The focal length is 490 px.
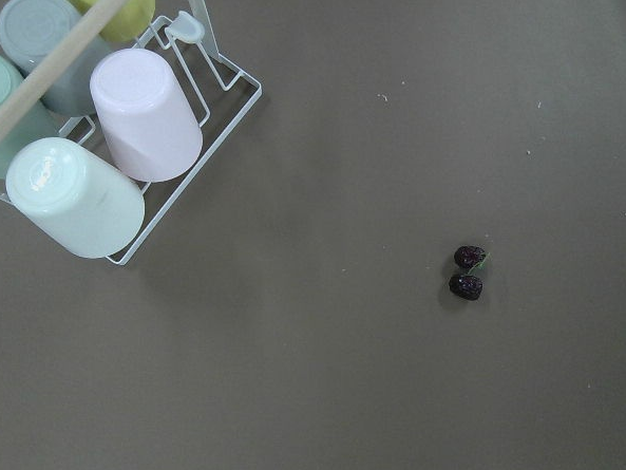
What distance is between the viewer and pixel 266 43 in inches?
20.42

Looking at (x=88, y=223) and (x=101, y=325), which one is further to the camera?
(x=101, y=325)

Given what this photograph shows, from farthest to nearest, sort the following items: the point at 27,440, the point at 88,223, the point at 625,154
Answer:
the point at 625,154 → the point at 27,440 → the point at 88,223

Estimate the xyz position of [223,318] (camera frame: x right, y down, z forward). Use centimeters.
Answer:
(-8.5, 7.9, 46.6)

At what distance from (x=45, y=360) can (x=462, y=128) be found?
0.467 meters

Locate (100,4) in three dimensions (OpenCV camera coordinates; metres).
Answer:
(-0.143, -0.156, 0.331)

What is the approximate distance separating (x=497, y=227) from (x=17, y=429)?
492mm

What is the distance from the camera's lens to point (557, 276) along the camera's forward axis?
48.9cm

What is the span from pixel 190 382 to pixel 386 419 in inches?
7.31

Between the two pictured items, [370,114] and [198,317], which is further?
[370,114]

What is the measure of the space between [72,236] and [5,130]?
0.081m

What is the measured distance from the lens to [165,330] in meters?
0.461

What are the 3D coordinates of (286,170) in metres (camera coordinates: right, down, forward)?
(-0.027, -0.065, 0.495)

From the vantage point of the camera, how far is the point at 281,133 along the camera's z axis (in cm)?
50.2

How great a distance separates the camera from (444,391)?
46.4 cm

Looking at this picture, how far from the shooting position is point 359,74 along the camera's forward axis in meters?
0.518

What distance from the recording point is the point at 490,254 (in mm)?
490

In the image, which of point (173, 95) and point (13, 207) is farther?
point (13, 207)

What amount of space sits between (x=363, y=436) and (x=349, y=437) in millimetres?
13

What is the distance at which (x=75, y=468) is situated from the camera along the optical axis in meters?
0.435

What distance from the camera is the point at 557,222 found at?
49.9cm

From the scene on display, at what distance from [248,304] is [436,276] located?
18.5 centimetres

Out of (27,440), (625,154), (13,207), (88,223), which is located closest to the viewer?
(88,223)
